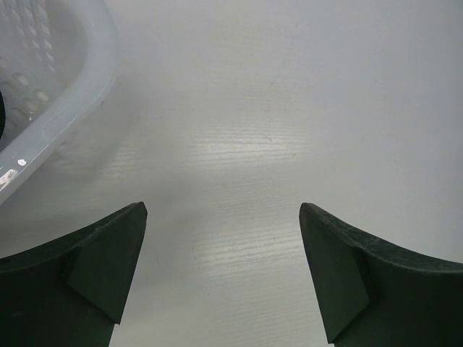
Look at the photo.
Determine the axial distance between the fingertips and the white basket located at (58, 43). Approx. 7.1 cm.
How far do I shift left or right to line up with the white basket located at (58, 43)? Best guess: 8.9 cm to the left.
